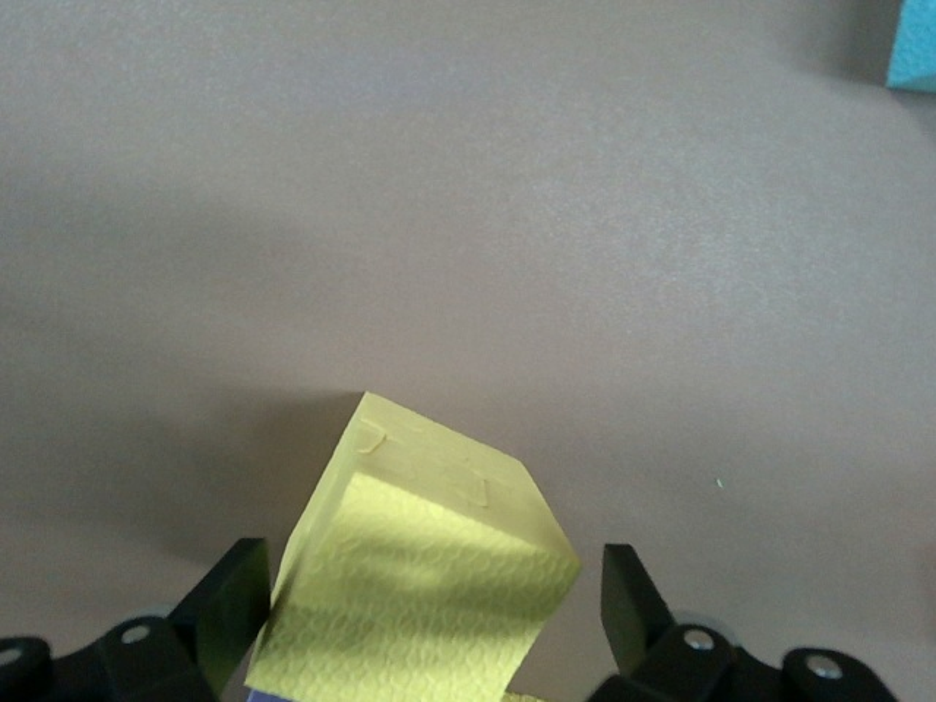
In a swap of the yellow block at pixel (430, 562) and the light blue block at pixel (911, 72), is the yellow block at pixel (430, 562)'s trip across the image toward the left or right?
right

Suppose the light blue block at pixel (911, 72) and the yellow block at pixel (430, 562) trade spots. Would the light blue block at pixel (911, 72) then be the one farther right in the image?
no

